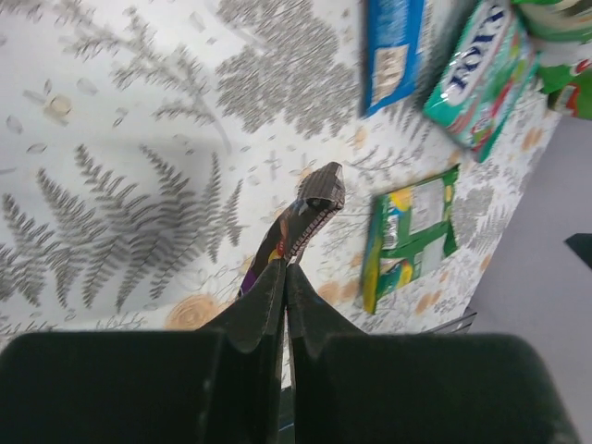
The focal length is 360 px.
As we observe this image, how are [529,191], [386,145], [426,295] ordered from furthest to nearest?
[529,191] → [426,295] → [386,145]

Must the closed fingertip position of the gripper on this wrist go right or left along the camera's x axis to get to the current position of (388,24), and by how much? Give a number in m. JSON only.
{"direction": "right", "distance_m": 0.068}

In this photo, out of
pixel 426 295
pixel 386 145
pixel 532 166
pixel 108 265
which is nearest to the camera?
pixel 108 265

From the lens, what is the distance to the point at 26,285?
0.585 ft

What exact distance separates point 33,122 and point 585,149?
798 millimetres

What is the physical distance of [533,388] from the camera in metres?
0.031

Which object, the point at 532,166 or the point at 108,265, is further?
the point at 532,166

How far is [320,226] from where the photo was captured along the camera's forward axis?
0.138 m

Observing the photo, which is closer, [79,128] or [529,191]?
[79,128]

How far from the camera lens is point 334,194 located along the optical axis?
0.448 ft

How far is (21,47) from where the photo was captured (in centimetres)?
14.1

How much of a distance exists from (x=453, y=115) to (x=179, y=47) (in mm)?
269

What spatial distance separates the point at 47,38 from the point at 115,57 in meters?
0.026

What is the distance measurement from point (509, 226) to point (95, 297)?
73.7cm

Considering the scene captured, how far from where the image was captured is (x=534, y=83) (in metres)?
0.483

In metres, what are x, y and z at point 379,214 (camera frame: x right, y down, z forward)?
(0.087, -0.011, 0.346)

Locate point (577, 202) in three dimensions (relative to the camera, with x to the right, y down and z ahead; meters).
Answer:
(0.516, -0.042, 0.640)

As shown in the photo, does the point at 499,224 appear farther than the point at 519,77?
Yes

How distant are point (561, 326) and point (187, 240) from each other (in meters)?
0.737

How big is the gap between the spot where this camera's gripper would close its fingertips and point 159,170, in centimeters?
9.8

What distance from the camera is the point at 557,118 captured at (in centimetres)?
61.1

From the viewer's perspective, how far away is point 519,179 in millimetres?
614

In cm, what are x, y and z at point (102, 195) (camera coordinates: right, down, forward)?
(-9.5, -1.5, 18.4)

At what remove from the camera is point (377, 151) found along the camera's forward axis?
0.320 m

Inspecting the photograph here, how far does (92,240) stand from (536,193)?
29.51 inches

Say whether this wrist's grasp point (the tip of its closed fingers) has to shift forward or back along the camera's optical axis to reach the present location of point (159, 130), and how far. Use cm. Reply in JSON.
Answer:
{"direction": "forward", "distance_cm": 4.0}

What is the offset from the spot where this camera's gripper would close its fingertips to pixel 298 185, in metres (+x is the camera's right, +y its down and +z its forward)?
(0.009, -0.048, 0.123)
